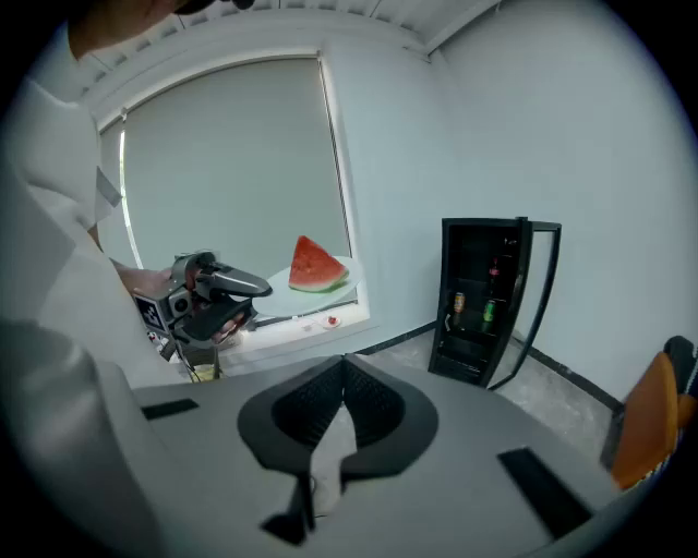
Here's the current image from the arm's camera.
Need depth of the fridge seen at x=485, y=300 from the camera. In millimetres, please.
826
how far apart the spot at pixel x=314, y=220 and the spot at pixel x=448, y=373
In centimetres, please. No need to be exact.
143
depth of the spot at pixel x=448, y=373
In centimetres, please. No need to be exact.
97
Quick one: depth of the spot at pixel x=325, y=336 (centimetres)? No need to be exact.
111
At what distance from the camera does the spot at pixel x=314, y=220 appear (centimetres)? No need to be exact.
108
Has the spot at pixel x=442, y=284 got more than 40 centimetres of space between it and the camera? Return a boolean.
true
